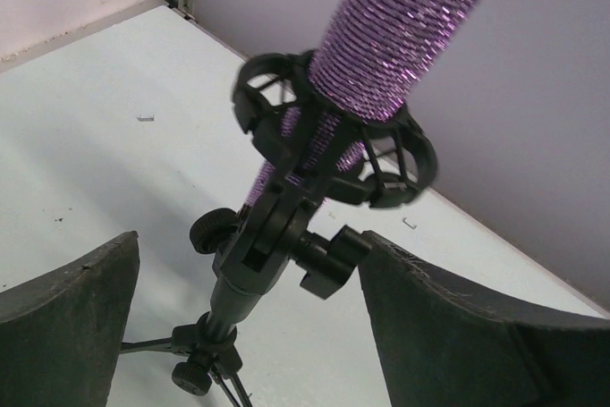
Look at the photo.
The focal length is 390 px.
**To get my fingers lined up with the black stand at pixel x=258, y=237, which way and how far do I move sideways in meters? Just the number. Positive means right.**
+0.004

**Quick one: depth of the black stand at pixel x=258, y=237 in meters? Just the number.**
0.120

